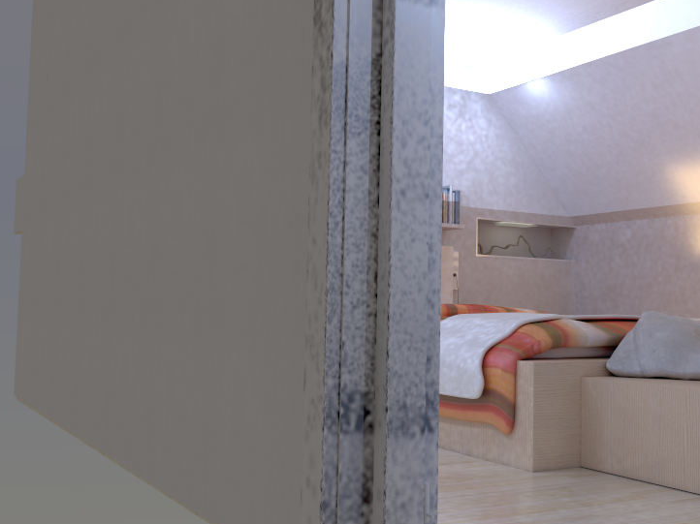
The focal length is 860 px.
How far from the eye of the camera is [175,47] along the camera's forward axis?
8.45 feet

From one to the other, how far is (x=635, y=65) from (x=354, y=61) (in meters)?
4.61

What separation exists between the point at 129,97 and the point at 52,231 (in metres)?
1.36

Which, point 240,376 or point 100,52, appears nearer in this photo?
point 240,376

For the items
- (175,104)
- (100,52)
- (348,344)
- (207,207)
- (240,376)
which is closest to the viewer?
(348,344)

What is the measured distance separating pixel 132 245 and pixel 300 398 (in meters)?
1.35

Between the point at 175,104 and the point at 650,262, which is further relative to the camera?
the point at 650,262

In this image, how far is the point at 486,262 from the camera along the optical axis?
6.55m

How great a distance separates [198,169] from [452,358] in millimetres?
1251

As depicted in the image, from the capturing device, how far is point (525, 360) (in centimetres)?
290

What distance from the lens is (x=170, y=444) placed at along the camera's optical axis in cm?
244

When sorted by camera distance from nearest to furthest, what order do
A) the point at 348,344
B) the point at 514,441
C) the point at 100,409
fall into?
the point at 348,344, the point at 514,441, the point at 100,409

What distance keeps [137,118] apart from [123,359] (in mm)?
813

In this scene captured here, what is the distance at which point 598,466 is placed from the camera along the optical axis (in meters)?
2.83

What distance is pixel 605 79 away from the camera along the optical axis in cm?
571

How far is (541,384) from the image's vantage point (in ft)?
9.31

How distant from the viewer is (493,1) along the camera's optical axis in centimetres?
512

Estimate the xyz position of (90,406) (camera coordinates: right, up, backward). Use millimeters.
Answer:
(-979, -546, -3294)

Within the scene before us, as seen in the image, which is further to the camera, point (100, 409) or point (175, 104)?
point (100, 409)

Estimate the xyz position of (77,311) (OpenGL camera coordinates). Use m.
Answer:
(-1.12, -0.20, -3.58)

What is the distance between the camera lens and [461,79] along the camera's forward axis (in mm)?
6499

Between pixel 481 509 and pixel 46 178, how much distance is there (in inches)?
118

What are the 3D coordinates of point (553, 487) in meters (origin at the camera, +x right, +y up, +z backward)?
(0.61, -0.68, -2.56)
